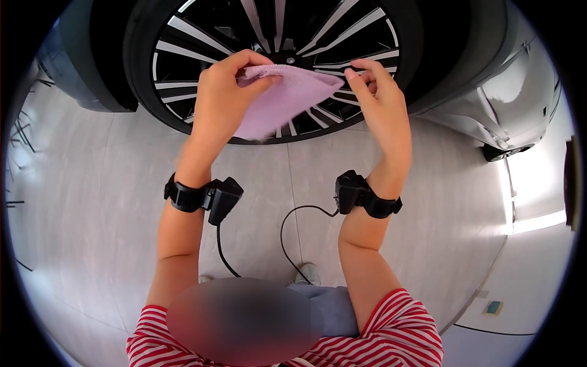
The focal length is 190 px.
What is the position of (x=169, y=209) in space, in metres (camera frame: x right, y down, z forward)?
(-0.169, 0.035, 0.217)

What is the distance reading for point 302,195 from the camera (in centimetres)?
66.6

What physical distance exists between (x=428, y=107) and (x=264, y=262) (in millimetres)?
728

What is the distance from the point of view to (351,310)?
0.211 m

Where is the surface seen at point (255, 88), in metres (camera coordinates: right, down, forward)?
(-0.041, -0.103, 0.183)

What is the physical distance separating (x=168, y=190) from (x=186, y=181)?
0.026 metres

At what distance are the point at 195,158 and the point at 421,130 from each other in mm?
1303

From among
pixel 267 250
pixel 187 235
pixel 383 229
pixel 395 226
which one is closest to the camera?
pixel 187 235

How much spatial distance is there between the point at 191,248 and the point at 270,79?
0.262m

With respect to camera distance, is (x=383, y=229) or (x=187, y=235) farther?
(x=383, y=229)

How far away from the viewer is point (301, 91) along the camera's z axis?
22.7 cm

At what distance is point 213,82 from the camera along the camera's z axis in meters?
0.150

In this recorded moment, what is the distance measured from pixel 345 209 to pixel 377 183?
66mm

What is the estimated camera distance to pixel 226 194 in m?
0.216

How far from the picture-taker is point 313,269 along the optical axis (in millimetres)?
583

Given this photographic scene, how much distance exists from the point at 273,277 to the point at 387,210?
1.585 ft

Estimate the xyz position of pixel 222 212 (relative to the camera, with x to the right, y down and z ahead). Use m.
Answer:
(-0.092, 0.037, 0.233)

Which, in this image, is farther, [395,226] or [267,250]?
[395,226]

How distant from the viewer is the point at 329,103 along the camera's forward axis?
499mm

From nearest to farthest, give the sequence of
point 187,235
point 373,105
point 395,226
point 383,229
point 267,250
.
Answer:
point 373,105
point 187,235
point 383,229
point 267,250
point 395,226

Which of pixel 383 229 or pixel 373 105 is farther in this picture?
pixel 383 229

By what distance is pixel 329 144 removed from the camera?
72.4 cm

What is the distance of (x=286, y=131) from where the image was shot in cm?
59.2
